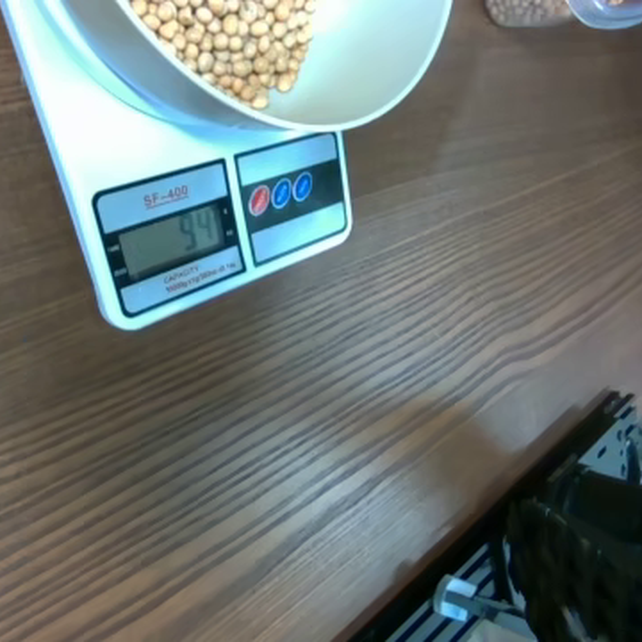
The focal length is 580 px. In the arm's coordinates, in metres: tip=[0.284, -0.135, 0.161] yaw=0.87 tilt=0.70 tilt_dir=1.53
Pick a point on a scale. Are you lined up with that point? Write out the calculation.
Scale: at (209, 204)
Going straight down, the gripper lands at: (21, 382)
Error right in the picture ≈ 0.080 m
Error up in the picture ≈ 0.079 m
Picture right, in the arm's axes = (cos(yaw), sin(yaw)) = (cos(0.87), sin(0.87)) = (0.645, 0.764)
Picture up, in the arm's axes = (-sin(yaw), cos(yaw)) = (-0.764, 0.645)
Move = error right × picture right + error up × picture up = 0.080 × (0.645, 0.764) + 0.079 × (-0.764, 0.645) = (-0.009, 0.112) m
New position = tip + move = (0.284, -0.135) + (-0.009, 0.112) = (0.275, -0.023) m
Distance to move = √((-0.009)² + 0.112²) = 0.112 m
Lined up (within 0.02 m)? 0.112 ≥ 0.02, so no
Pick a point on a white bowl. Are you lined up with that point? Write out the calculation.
White bowl: at (375, 41)
Going straight down, the gripper lands at: (21, 382)
Error right in the picture ≈ 0.127 m
Error up in the picture ≈ 0.145 m
Picture right, in the arm's axes = (cos(yaw), sin(yaw)) = (cos(0.87), sin(0.87)) = (0.645, 0.764)
Picture up, in the arm's axes = (-sin(yaw), cos(yaw)) = (-0.764, 0.645)
Move = error right × picture right + error up × picture up = 0.127 × (0.645, 0.764) + 0.145 × (-0.764, 0.645) = (-0.029, 0.191) m
New position = tip + move = (0.284, -0.135) + (-0.029, 0.191) = (0.255, 0.056) m
Distance to move = √((-0.029)² + 0.191²) = 0.193 m
Lined up (within 0.02 m)? 0.193 ≥ 0.02, so no
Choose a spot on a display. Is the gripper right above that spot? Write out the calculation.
Display: at (181, 238)
Going straight down, the gripper lands at: (21, 382)
Error right in the picture ≈ 0.066 m
Error up in the picture ≈ 0.063 m
Picture right, in the arm's axes = (cos(yaw), sin(yaw)) = (cos(0.87), sin(0.87)) = (0.645, 0.764)
Picture up, in the arm's axes = (-sin(yaw), cos(yaw)) = (-0.764, 0.645)
Move = error right × picture right + error up × picture up = 0.066 × (0.645, 0.764) + 0.063 × (-0.764, 0.645) = (-0.006, 0.091) m
New position = tip + move = (0.284, -0.135) + (-0.006, 0.091) = (0.278, -0.044) m
Distance to move = √((-0.006)² + 0.091²) = 0.091 m
Lined up (within 0.02 m)? 0.091 ≥ 0.02, so no
